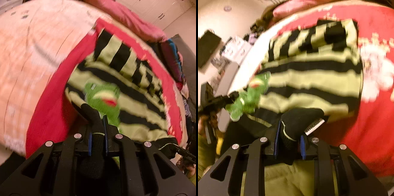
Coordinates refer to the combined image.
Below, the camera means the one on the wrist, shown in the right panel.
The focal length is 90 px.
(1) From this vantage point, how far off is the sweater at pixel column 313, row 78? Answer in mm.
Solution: Looks like 208 millimetres.
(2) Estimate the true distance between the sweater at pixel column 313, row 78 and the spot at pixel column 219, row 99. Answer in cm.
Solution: Estimated: 30.1 centimetres.
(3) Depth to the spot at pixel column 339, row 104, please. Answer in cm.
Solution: The depth is 14.2 centimetres.
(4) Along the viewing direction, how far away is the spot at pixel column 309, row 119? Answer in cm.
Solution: Estimated at 10.6 centimetres.
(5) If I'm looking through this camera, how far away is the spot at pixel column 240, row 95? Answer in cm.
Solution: Its depth is about 30.0 centimetres.
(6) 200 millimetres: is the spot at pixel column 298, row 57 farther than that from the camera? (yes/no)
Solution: yes
